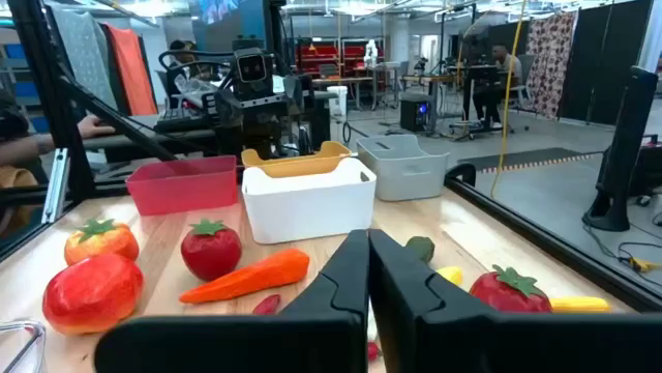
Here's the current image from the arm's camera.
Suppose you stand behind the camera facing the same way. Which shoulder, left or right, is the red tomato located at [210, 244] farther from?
right
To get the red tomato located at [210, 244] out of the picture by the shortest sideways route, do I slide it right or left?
left
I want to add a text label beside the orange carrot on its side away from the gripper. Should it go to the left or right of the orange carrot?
left
